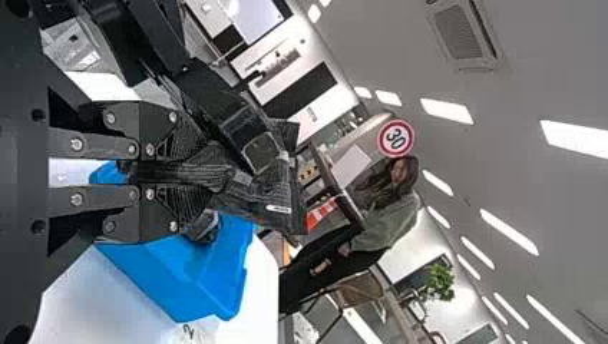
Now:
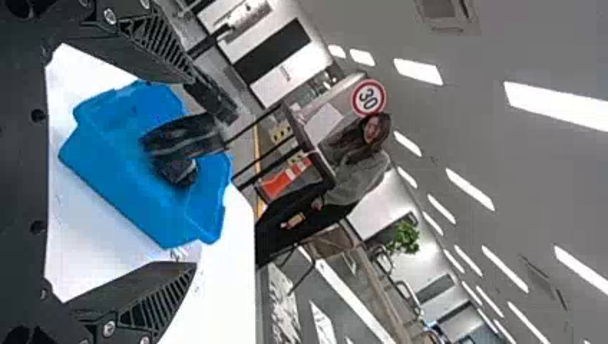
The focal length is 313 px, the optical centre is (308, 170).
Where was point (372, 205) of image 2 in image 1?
[401, 246]
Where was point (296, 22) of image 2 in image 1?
[323, 65]
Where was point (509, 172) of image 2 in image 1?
[553, 215]
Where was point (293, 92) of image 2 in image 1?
[320, 131]
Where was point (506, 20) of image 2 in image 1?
[539, 60]
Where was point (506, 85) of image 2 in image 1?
[543, 123]
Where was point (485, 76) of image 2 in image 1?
[519, 115]
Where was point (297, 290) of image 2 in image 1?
[323, 341]
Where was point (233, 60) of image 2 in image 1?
[262, 103]
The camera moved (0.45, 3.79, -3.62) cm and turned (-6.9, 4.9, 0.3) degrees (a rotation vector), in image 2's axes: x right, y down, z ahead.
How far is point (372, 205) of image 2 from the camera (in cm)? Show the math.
Same point in image 1: (401, 246)
Lens distortion: small
Without the rotation = (401, 246) rotated by (6.9, -4.9, -0.3) degrees = (371, 205)
Disparity in x = 371 - 372 = -1 px, too small to triangulate
Estimated depth ~ 901.1 cm
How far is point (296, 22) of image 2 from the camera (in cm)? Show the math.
Same point in image 1: (323, 65)
Lens distortion: small
Without the rotation = (323, 65) rotated by (6.9, -4.9, -0.3) degrees = (296, 21)
Disparity in y = 21 - 22 = -1 px, too small to triangulate
Estimated depth ~ 719.6 cm
